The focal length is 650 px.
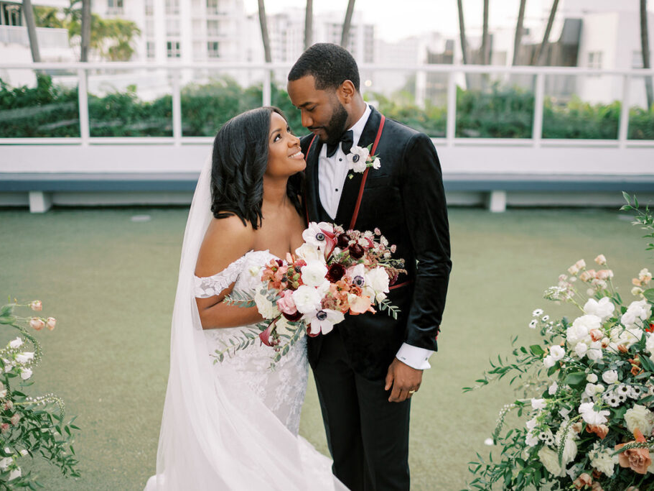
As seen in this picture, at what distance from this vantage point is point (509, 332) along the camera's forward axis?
4525 millimetres

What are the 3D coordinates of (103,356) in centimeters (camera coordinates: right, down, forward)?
(-139, 69, 406)

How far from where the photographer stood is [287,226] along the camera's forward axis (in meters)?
2.30

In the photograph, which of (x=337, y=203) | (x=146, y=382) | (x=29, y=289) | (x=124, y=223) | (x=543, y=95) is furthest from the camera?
(x=543, y=95)

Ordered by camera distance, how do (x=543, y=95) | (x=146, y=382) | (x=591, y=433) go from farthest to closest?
(x=543, y=95), (x=146, y=382), (x=591, y=433)

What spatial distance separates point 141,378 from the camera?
3788 millimetres

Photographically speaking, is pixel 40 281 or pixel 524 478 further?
pixel 40 281

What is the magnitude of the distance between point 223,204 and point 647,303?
1.37 metres

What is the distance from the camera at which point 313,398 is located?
362 cm

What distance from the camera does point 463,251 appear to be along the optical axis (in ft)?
21.5

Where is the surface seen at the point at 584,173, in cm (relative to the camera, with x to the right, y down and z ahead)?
(351, -98, 883)

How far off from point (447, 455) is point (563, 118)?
704 cm

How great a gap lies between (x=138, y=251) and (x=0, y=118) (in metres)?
3.42

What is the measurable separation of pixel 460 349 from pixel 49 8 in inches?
1643

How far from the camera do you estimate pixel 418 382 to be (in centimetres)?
206

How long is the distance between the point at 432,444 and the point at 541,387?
3.47 ft

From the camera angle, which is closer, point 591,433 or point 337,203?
point 591,433

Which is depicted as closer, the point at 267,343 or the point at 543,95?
the point at 267,343

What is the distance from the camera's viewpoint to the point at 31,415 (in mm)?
1989

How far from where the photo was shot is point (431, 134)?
8.91m

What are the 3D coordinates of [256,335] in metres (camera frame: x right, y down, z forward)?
(-0.24, 0.31, 2.25)

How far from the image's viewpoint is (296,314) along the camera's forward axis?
186cm

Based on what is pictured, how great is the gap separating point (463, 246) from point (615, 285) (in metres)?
1.69
